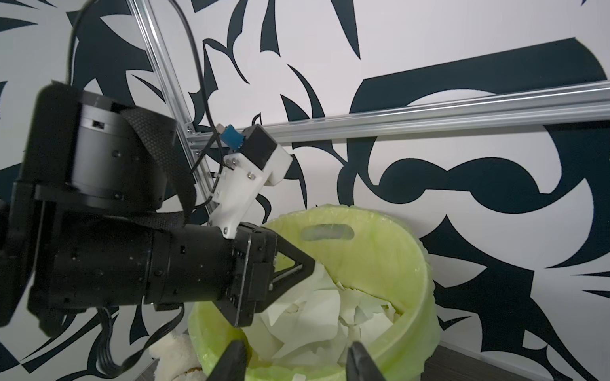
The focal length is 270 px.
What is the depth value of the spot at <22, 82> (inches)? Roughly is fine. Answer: Approximately 18 in.
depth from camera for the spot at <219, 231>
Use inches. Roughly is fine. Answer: Approximately 9 in.
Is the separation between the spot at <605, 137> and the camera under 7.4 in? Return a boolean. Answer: False
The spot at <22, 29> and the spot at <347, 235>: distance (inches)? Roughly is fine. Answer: Approximately 25 in.
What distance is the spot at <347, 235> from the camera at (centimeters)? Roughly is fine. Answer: Approximately 41 cm.
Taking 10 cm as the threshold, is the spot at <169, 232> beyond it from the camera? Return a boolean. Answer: True
